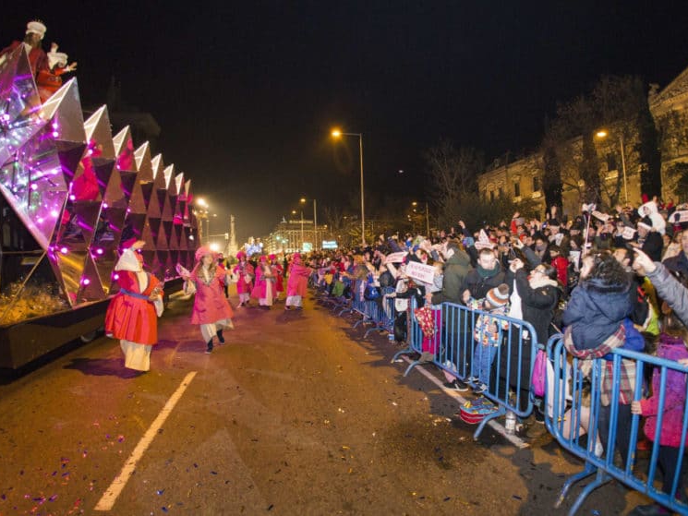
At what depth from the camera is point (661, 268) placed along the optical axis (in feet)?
9.69

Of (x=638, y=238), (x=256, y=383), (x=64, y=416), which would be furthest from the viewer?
(x=638, y=238)

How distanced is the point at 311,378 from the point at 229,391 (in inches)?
48.0

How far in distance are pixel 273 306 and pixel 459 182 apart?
1203 inches

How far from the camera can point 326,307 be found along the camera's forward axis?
52.1ft

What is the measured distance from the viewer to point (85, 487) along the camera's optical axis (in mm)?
3602

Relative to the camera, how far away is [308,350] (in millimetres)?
8455

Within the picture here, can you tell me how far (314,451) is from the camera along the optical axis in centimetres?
408

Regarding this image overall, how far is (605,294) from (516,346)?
1483mm

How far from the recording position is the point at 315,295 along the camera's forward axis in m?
21.2

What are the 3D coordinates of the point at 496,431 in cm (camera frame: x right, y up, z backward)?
(161, -182, -440)

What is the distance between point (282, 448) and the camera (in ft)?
13.7

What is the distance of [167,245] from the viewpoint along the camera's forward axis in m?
18.2

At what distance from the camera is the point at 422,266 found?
6603 millimetres

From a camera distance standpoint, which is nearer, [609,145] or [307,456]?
[307,456]

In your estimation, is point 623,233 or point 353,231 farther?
point 353,231

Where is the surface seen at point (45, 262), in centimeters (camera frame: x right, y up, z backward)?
(-575, -9, -872)

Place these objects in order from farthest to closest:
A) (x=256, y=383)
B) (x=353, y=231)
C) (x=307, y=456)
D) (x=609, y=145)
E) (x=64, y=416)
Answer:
(x=353, y=231) → (x=609, y=145) → (x=256, y=383) → (x=64, y=416) → (x=307, y=456)

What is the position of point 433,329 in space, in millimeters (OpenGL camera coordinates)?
(1372, -1080, -6422)

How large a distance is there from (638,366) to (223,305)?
288 inches

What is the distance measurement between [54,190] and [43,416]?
529 centimetres

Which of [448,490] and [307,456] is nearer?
[448,490]

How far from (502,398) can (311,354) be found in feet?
13.5
